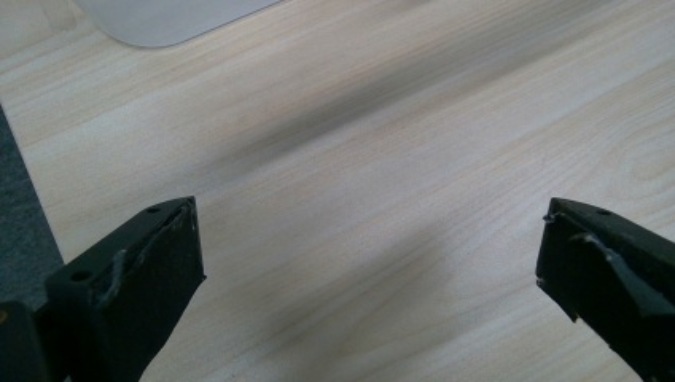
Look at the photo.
By what amount is point x=284, y=274 deeper than point x=624, y=257, in cm?
5.9 centimetres
Work out how far point x=532, y=113 is from point x=481, y=159. Measure in cm.
3.1 centimetres
Say how far point x=284, y=274 is from point x=589, y=365. Measure in cm.
11.7 centimetres
